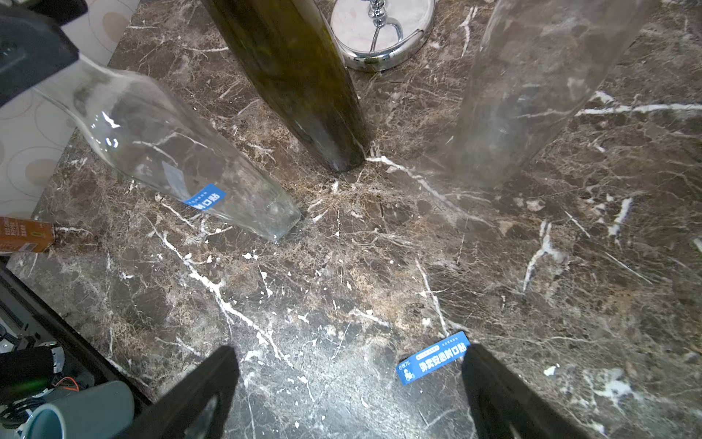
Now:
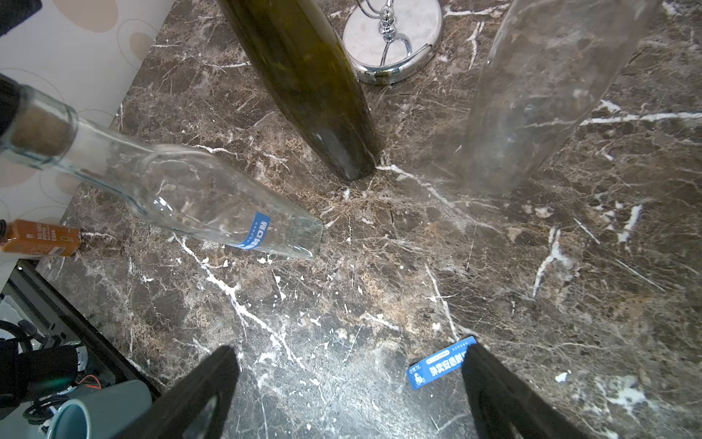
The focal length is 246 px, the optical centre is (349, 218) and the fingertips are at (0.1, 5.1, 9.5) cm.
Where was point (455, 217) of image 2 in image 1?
[445, 211]
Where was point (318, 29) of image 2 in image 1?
[302, 10]
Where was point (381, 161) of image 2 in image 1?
[370, 152]
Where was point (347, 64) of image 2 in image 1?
[333, 48]
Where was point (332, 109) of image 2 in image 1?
[319, 97]
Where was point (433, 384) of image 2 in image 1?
[423, 380]
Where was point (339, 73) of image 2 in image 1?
[325, 59]
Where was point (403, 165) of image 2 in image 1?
[393, 156]
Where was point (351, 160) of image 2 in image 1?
[339, 150]
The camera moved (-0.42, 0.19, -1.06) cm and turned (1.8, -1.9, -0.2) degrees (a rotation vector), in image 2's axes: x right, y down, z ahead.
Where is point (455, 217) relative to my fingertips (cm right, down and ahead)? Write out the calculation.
Same point in image 1: (445, 211)
Lens distortion: small
With the camera's turn undone = (445, 211) rotated by (-1.8, 1.9, 0.2) degrees = (454, 219)
Disparity in y = 219 - 217 = 2 px, too small to triangulate
Depth by eye ~ 28.5 cm
Right of the camera = (x - centre x) * depth / focal length = (455 - 349) * 28.5 / 246 = 12.3 cm
Down from the camera = (y - centre y) * depth / focal length = (217 - 218) * 28.5 / 246 = -0.1 cm
Offset = (right, down, depth) - fingertips = (12.3, -0.1, 28.5) - (0.1, 5.1, 9.5) = (12.2, -5.2, 19.0) cm
Between the fingers? no
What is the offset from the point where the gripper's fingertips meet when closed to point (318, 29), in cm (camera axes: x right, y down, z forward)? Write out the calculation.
Same point in image 1: (302, 10)
Lens distortion: small
With the camera's turn undone = (302, 10) rotated by (-1.8, 1.9, 0.2) degrees = (312, 24)
Disparity in x = 312 - 318 = -6 px, too small to triangulate
Depth by eye ~ 16.1 cm
Right of the camera ~ -2.1 cm
Down from the camera ~ -11.5 cm
Offset = (right, down, depth) - fingertips = (-2.1, -11.5, 16.1) - (0.1, 5.1, 9.5) = (-2.2, -16.6, 6.6) cm
Between the fingers? no
